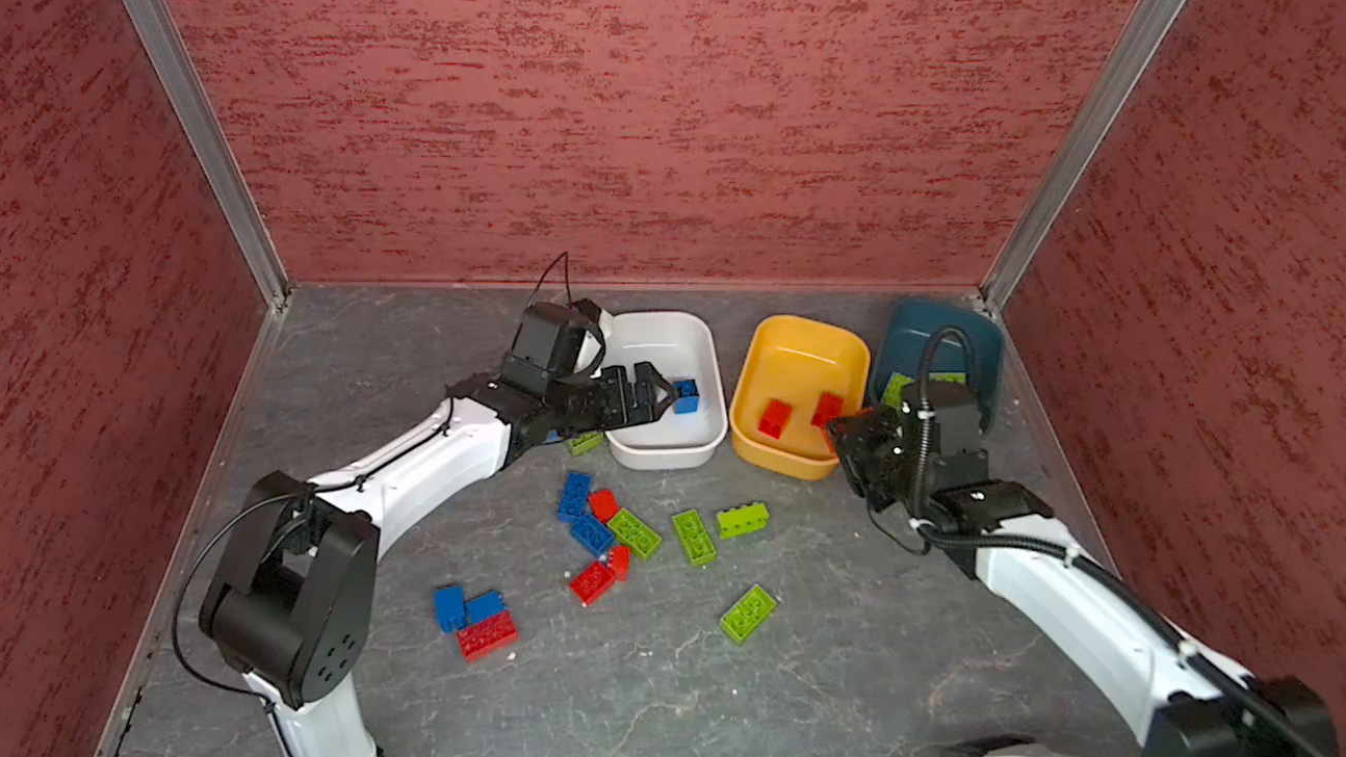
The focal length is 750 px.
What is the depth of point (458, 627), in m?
0.87
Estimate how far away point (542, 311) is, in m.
0.72
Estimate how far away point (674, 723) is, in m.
0.82
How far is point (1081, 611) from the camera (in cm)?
51.1
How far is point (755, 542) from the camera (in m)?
0.96
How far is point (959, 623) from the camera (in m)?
0.90
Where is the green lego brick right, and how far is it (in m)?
(753, 517), 0.955 m
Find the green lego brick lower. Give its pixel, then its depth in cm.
(747, 616), 88.2 cm
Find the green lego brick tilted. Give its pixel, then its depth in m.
(631, 529), 0.945 m
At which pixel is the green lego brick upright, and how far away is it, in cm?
(691, 528), 95.4 cm
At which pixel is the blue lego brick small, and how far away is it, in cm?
(488, 605), 89.1 cm
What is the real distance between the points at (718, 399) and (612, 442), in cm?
15.8
